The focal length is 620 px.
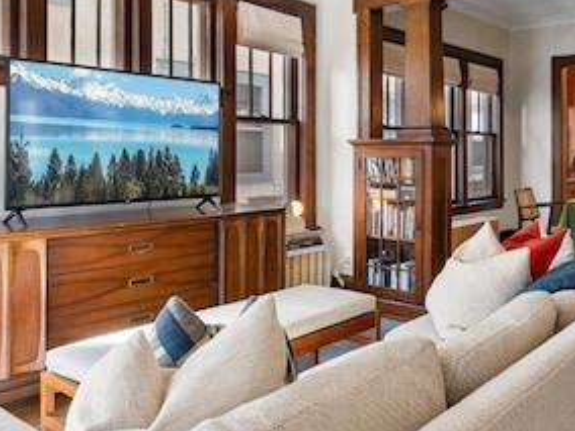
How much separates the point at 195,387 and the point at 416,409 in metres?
0.44

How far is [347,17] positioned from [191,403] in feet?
14.0

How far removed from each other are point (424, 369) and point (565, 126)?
6.67 m

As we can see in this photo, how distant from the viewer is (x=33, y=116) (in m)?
3.28

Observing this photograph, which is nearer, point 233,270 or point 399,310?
point 233,270

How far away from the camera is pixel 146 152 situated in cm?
379

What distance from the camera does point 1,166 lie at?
347 cm

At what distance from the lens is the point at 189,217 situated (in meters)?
3.70

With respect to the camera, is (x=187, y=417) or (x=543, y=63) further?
(x=543, y=63)

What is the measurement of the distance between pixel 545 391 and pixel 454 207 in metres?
5.24

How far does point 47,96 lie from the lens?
131 inches

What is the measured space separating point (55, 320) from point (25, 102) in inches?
42.5

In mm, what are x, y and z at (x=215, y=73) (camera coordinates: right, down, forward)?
(-490, -1007, 4408)

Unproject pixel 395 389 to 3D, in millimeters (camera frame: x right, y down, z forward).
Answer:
(222, 345, 1270)

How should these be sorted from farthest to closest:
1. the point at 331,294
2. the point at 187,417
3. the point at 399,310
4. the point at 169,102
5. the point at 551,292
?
1. the point at 399,310
2. the point at 169,102
3. the point at 331,294
4. the point at 551,292
5. the point at 187,417

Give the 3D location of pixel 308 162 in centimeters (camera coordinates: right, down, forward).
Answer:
(19, -44, 510)

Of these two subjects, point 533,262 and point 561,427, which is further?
point 533,262

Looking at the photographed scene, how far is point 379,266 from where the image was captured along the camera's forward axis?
4.92 metres

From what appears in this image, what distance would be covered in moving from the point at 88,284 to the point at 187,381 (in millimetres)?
2192

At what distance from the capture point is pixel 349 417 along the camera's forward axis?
115 centimetres

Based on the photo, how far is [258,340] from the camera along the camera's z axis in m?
1.32

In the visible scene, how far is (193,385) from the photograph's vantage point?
123 centimetres

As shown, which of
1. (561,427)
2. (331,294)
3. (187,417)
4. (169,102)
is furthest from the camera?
(169,102)
